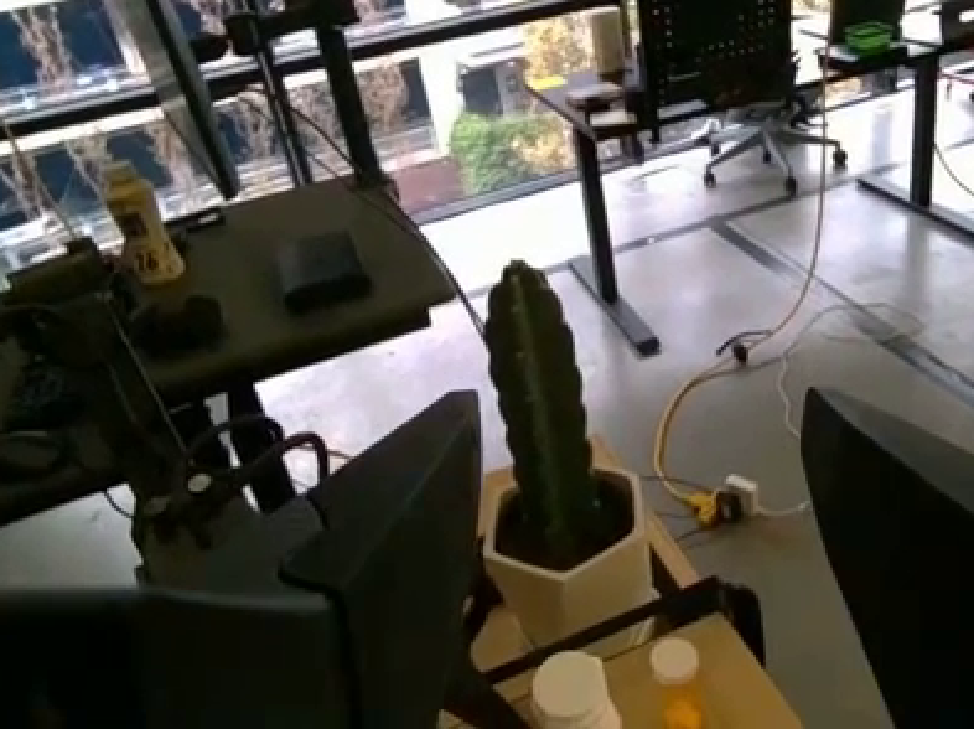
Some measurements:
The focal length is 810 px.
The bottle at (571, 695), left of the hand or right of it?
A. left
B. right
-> A
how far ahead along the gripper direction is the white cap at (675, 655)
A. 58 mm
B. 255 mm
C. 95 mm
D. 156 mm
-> B
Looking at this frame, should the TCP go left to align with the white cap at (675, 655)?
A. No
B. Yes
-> A
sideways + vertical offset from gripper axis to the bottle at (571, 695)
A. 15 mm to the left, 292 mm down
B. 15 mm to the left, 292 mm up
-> A
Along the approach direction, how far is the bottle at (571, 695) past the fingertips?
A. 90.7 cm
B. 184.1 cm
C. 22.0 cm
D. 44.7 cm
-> C
